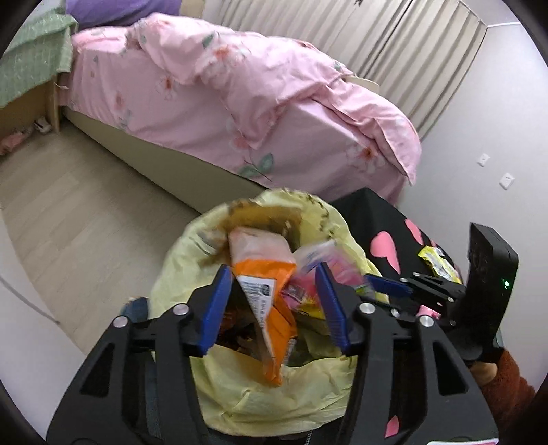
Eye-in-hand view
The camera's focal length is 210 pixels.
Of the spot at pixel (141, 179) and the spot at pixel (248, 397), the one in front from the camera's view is the spot at pixel (248, 397).
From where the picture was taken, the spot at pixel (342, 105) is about 46.0 centimetres away.
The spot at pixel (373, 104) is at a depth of 43.7 centimetres.
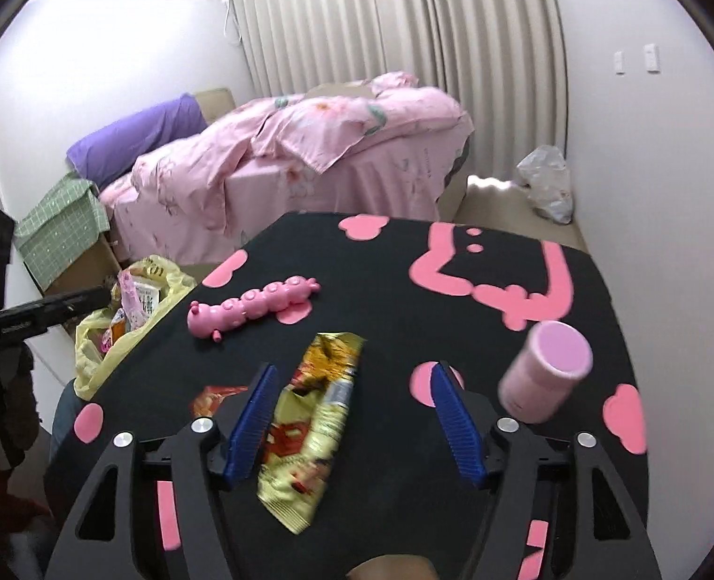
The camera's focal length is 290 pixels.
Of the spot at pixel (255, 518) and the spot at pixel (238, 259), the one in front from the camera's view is the spot at pixel (255, 518).
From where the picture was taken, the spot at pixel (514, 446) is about 6.1 centimetres away.
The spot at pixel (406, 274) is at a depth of 33.7 centimetres.
